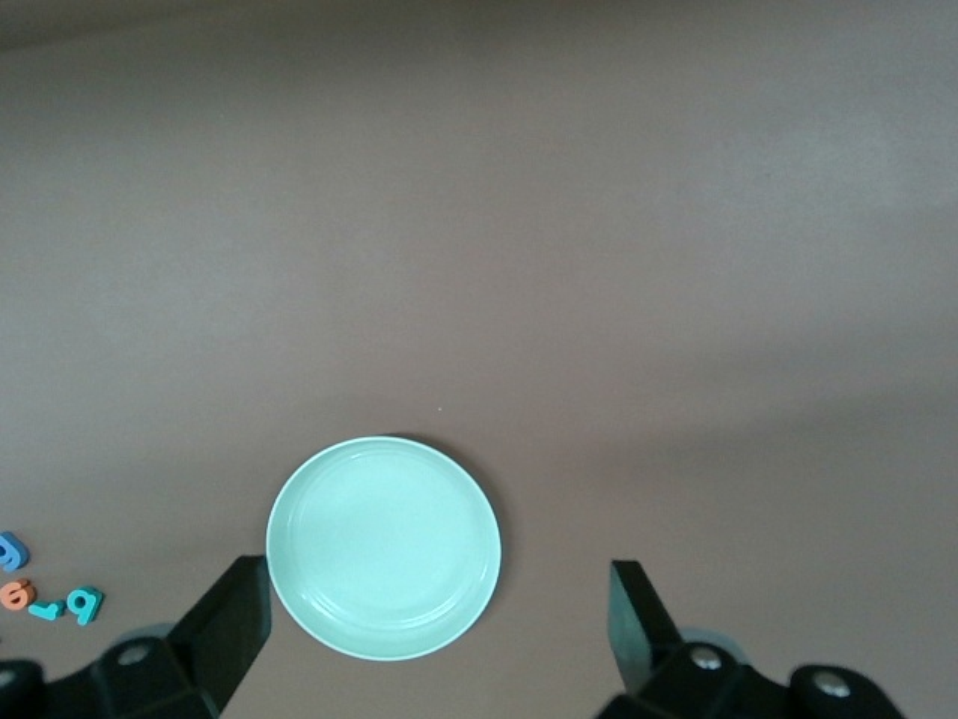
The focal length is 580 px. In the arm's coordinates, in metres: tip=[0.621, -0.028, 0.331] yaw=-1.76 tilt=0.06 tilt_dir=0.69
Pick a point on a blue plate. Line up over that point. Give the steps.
Blue plate: at (383, 550)
Where the gripper would land: (483, 400)
Offset right in the image ≈ -0.091 m
Offset up in the image ≈ -0.132 m
Image right, in the arm's axes = (cos(yaw), sin(yaw)) = (cos(-1.76), sin(-1.76)) = (-0.188, -0.982)
Image up, in the arm's axes = (-sin(yaw), cos(yaw)) = (0.982, -0.188)
Move = offset right × image right + offset up × image up = -0.091 × (-0.188, -0.982) + (-0.132) × (0.982, -0.188) = (-0.113, 0.114) m
Goal = tip + move = (0.621, -0.028) + (-0.113, 0.114) = (0.508, 0.086) m
Distance to move = √((-0.113)² + 0.114²) = 0.161 m
Lined up before the move (within 0.02 m)? 0.161 ≥ 0.02, so no
